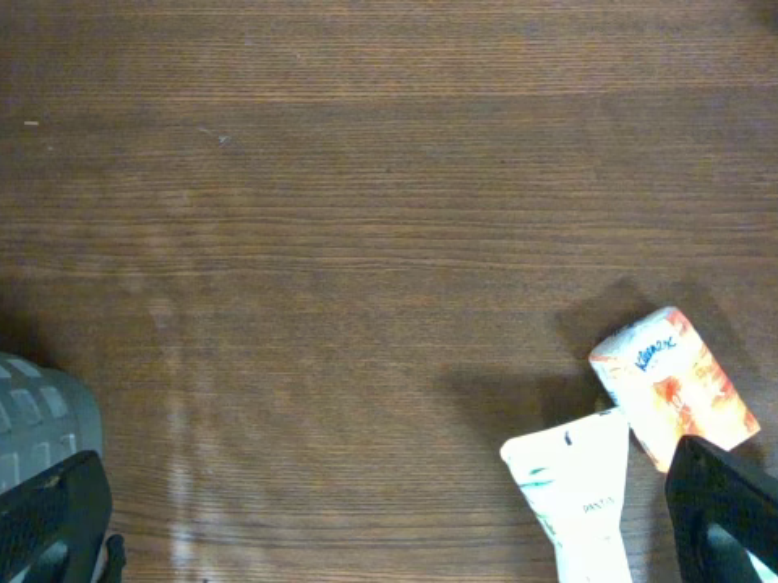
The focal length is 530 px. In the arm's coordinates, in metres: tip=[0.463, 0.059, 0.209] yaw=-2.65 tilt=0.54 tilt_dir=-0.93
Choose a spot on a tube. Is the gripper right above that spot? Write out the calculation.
Tube: at (566, 460)
Going straight down, the gripper lands at: (405, 379)
Offset right in the image ~ 0.083 m
Offset up in the image ~ -0.036 m
Image right, in the arm's axes = (cos(yaw), sin(yaw)) = (cos(-2.65), sin(-2.65)) = (-0.882, -0.472)
Image up, in the arm's axes = (-sin(yaw), cos(yaw)) = (0.472, -0.882)
Move = offset right * image right + offset up * image up = 0.083 * (-0.882, -0.472) + (-0.036) * (0.472, -0.882) = (-0.090, -0.007) m
New position = tip + move = (0.463, 0.059) + (-0.090, -0.007) = (0.373, 0.052) m
Distance to move = sqrt((-0.090)**2 + (-0.007)**2) = 0.090 m
Lined up (within 0.02 m)? 0.090 >= 0.02, so no
